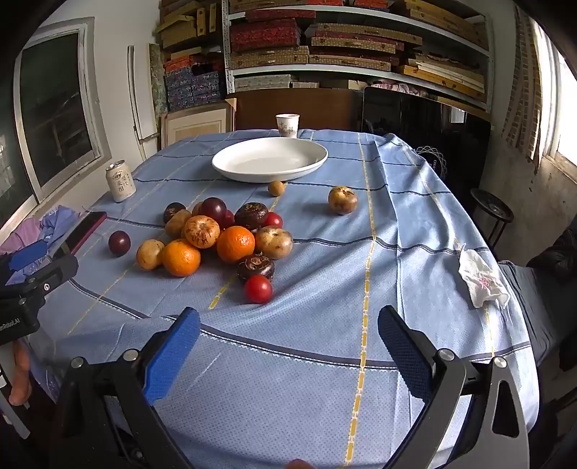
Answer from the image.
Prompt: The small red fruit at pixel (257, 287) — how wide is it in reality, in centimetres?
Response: 2.7 centimetres

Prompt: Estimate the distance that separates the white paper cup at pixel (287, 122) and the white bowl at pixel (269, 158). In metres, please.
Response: 0.188 metres

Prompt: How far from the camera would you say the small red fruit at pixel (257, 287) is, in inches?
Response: 8.1 inches

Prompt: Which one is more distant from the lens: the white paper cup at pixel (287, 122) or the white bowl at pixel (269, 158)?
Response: The white paper cup

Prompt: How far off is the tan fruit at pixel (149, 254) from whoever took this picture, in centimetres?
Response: 22.7 centimetres

